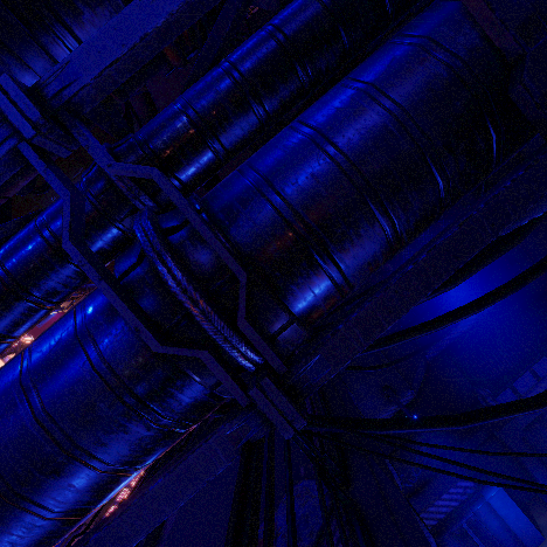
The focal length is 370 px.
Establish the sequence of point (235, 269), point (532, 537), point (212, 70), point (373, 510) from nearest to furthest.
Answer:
point (235, 269) < point (373, 510) < point (212, 70) < point (532, 537)

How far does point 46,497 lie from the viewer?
8.44 feet

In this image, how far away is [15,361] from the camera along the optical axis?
9.11ft

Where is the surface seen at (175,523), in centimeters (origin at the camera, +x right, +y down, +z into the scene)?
(-151, 391, 599)

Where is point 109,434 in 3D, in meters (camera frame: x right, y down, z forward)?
(-1.07, 1.06, 2.53)

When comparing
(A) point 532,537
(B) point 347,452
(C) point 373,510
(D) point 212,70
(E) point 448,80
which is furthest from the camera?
(A) point 532,537

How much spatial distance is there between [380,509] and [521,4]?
3.49 m

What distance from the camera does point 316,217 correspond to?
2.42 m

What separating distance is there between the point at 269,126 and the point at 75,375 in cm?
258

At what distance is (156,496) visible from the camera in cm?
221

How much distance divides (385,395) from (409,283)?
41.9 ft

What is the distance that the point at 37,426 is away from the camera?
8.16 ft

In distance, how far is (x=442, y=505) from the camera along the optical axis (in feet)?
47.6

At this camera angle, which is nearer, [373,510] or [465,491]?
[373,510]

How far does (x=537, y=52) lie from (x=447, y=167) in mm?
772

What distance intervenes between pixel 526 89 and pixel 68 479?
379 cm

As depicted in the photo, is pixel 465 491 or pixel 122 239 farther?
pixel 465 491

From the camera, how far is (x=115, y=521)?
7.28 feet

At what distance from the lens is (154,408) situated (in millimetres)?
2550

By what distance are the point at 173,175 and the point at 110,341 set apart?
1.49 metres

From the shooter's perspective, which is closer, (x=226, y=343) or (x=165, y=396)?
(x=226, y=343)

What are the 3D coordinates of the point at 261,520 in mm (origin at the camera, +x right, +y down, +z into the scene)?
(-126, 2772, 4245)

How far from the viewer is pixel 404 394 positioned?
44.9ft
